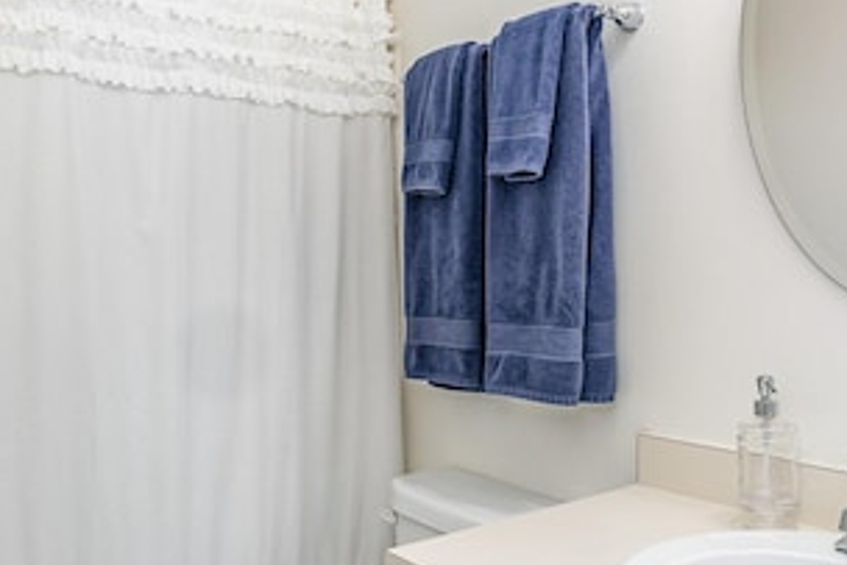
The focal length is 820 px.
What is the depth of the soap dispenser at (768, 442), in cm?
120.4
